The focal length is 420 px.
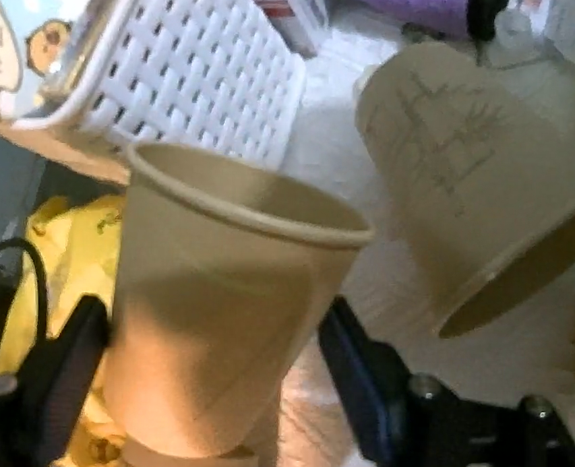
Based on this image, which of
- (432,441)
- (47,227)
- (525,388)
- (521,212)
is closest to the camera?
(432,441)

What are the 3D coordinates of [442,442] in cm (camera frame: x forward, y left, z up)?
(6.6, -3.0, -3.9)

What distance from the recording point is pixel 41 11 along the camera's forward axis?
0.341 ft

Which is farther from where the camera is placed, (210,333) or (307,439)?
(307,439)

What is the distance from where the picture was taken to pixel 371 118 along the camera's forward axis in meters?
0.137

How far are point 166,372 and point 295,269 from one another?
43 millimetres

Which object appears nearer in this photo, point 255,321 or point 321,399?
point 255,321

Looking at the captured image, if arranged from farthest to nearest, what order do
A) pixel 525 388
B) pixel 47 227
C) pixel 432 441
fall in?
pixel 47 227, pixel 525 388, pixel 432 441

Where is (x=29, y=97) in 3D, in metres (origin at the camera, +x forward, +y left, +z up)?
(0.107, 0.080, 0.043)

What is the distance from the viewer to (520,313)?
0.458 ft

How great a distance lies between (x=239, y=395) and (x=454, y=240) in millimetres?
67

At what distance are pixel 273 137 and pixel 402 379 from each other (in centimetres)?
13.3

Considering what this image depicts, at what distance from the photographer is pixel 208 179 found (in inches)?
4.73

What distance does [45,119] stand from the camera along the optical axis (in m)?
0.102

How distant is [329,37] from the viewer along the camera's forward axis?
0.689 ft

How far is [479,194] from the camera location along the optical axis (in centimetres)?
9.7

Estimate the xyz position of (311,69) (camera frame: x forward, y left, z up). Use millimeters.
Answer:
(209, -15, 87)

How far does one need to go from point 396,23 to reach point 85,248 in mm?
187

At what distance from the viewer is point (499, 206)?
0.301 feet

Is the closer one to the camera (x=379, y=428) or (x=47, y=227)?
(x=379, y=428)

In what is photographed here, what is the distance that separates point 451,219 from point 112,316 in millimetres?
93

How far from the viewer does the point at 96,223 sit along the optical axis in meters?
0.160

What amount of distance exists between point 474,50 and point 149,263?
17.4 centimetres
